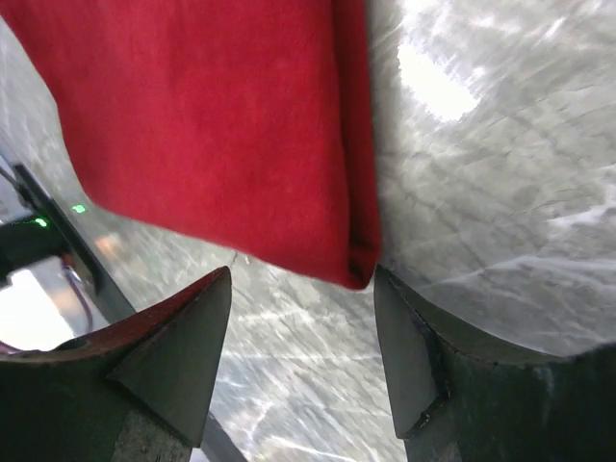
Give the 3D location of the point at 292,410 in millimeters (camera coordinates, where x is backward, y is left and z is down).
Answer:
(-256, 16, 123)

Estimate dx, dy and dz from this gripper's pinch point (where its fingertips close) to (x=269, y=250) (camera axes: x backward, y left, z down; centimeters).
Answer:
(-0.3, 1.3, -1.0)

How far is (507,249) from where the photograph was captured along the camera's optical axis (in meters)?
0.111

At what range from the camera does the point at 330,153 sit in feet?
0.400

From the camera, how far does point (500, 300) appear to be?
119mm

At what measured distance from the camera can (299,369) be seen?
0.225 meters

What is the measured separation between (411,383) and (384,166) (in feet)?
0.225

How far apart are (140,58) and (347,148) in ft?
0.376

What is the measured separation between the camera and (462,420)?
6.2 centimetres

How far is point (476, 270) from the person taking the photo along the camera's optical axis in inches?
4.75

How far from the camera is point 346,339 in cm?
18.1

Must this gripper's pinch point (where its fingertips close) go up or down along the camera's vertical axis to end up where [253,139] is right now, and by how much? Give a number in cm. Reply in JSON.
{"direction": "up", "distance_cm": 5.2}

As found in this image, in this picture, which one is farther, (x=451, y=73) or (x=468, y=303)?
(x=468, y=303)

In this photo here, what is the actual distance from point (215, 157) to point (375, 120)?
72 mm

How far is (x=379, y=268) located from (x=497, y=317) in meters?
0.043

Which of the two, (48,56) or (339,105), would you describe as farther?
(48,56)

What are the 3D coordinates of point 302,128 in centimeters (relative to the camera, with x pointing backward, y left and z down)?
(-12.4, 0.4, -3.3)

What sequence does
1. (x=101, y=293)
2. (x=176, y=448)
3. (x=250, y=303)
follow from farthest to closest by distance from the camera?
(x=101, y=293)
(x=250, y=303)
(x=176, y=448)

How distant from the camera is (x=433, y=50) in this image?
0.332 feet

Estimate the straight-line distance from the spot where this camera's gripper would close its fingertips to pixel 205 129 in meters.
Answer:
0.073

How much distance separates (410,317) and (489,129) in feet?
0.177

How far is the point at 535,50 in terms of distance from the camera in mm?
87

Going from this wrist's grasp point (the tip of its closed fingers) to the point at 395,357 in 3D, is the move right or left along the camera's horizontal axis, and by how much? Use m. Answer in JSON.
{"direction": "right", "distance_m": 0.028}

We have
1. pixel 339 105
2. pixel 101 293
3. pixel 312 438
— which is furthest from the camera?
pixel 101 293

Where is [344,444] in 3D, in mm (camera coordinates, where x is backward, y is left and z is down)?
(-228, -17, 130)

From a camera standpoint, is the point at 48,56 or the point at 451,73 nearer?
the point at 451,73

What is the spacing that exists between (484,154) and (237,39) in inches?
3.47
